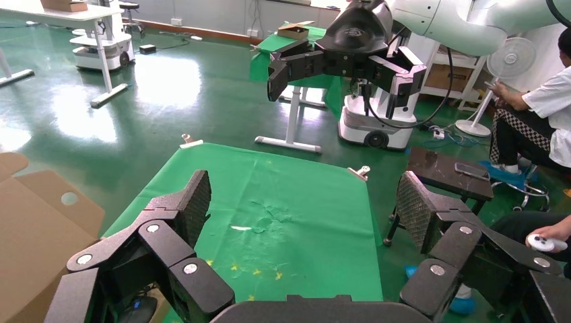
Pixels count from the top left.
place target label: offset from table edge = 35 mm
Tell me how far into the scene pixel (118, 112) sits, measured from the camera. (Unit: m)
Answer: 2.45 m
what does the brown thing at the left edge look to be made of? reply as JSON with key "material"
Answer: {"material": "cardboard"}
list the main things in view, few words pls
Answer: gripper jaws, green cloth, robot arm, cardboard box, fan, people
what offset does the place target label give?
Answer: The label gives an offset of 35 mm from the table edge.
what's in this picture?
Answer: A black gripper points at a green-covered surface in a room with a glossy green floor, with another robot arm ahead and people at the right.
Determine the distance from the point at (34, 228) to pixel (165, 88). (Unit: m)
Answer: 2.73 m
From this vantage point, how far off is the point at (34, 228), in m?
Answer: 0.47 m
